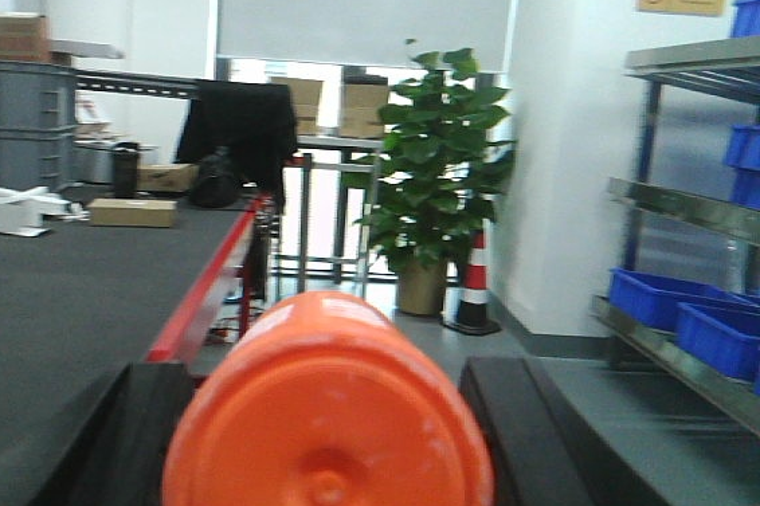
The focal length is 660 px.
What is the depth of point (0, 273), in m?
1.23
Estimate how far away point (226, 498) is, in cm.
8.8
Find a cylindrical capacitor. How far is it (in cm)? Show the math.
Location: (328, 459)
Opposite edges: (176, 427), (478, 427)
Apparent size = 478 - 176 = 302 px
Physical size ≈ 4.1 cm
Depth = focal length · physical size / apparent size = 660 · 4.1 / 302 = 9.0 cm
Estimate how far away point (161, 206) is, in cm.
163.2
